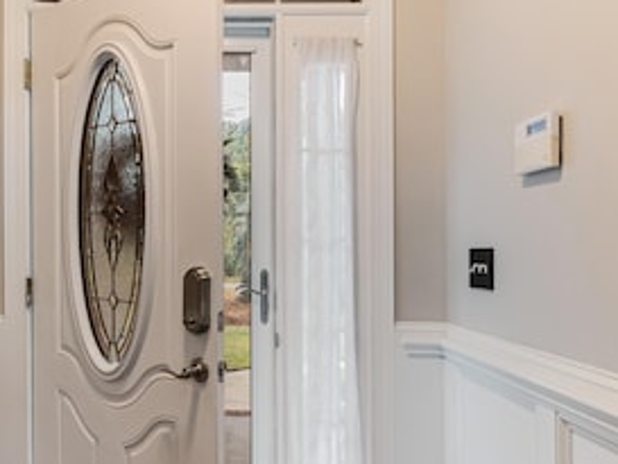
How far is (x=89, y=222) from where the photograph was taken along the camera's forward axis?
6.75 ft

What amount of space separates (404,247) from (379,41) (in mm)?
693

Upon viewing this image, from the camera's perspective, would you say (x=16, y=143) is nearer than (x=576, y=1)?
No

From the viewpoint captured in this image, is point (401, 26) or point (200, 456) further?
point (401, 26)

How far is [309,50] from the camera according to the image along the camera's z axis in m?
2.34

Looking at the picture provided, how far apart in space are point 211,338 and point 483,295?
2.74 ft

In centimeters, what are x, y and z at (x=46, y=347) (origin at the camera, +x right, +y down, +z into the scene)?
(-87, 38, 209)

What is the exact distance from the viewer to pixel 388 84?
2391mm

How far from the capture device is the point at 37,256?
212cm

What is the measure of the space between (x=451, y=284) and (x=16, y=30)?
169 centimetres

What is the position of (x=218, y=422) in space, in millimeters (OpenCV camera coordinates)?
(-236, 491, 1688)

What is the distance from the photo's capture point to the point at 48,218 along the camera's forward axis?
6.88 feet

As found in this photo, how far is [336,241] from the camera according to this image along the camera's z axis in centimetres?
230

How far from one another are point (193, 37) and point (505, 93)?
2.77 ft

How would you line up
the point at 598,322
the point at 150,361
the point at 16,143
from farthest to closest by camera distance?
the point at 16,143 → the point at 150,361 → the point at 598,322

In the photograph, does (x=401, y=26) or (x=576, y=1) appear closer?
(x=576, y=1)

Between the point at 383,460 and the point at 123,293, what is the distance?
3.46 feet

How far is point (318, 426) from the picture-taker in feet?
7.40

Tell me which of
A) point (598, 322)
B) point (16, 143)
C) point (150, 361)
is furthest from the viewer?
point (16, 143)

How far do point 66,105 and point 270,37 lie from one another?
76 centimetres

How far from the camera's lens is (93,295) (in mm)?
2032

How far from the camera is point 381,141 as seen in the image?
7.79ft

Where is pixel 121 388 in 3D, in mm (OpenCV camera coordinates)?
(-557, 463, 1893)
